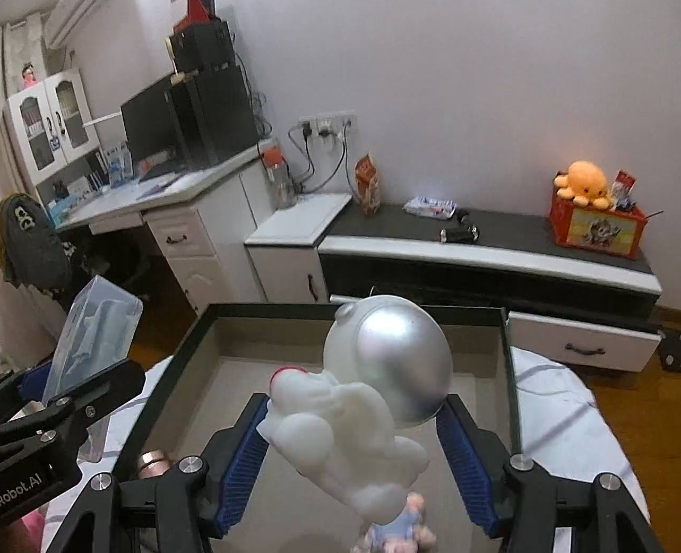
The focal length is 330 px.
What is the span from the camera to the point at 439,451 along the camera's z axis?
206 mm

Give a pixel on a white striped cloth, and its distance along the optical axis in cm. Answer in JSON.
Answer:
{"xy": [566, 421], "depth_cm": 19.2}

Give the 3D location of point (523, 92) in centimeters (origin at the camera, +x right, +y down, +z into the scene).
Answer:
(60.1, -65.3, 85.9)

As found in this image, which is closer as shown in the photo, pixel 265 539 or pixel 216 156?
pixel 265 539

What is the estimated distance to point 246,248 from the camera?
1.21 meters

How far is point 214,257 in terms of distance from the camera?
108.1 centimetres

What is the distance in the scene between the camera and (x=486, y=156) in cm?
105.3

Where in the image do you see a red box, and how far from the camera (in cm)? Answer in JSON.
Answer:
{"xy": [562, 219], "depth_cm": 86.6}

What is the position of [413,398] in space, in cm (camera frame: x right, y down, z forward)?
(2.1, 3.5, 8.9)

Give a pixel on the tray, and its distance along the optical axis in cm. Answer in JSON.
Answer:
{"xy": [510, 374], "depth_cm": 19.4}

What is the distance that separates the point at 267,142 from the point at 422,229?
72.9 centimetres

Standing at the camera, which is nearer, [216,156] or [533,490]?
[533,490]

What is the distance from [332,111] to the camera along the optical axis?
1.17 meters

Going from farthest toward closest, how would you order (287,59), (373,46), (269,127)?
(269,127) → (287,59) → (373,46)

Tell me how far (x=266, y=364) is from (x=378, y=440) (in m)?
0.25

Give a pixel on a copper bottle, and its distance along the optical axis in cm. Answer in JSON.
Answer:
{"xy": [149, 461], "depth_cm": 18.9}

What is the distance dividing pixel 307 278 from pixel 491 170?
79.6 cm

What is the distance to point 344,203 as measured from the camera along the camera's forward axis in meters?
1.29

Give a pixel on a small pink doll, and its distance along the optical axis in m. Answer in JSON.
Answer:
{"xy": [396, 549], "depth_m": 0.127}

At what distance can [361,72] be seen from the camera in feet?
3.40

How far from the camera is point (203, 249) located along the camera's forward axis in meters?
1.07

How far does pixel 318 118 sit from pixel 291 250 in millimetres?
552

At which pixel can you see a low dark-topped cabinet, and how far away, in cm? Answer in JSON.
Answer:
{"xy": [492, 251], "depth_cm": 92.5}
